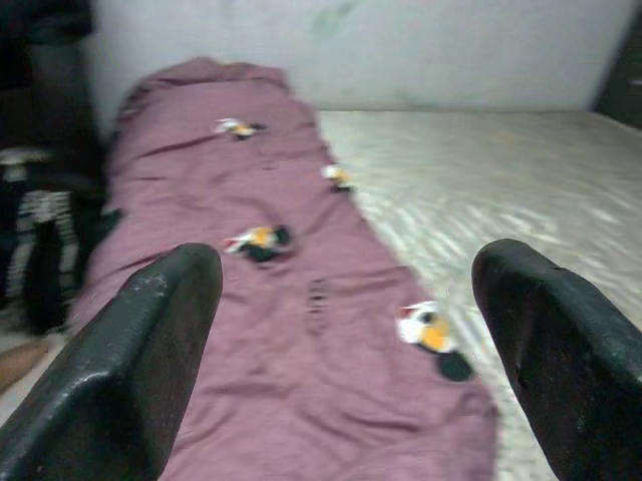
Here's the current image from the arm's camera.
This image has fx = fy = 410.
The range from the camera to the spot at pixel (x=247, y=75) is 118.4 centimetres.
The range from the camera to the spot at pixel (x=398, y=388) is 48.2 centimetres.
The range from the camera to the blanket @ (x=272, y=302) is 57.4 centimetres.
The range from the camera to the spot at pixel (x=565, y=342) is 6.6 centimetres.
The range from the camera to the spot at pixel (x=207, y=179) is 83.2 centimetres.
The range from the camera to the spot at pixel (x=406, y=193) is 92.0 centimetres.
